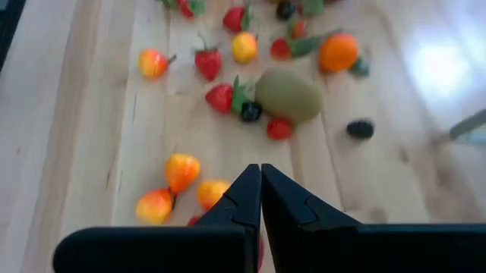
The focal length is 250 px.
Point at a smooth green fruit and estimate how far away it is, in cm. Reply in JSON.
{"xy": [289, 97], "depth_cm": 24.6}
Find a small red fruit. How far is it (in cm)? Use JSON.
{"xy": [218, 95], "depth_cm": 25.7}
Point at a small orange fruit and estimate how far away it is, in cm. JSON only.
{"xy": [183, 165], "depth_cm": 22.5}
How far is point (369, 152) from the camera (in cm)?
26.9
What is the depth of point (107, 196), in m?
0.234
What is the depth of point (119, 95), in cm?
27.6
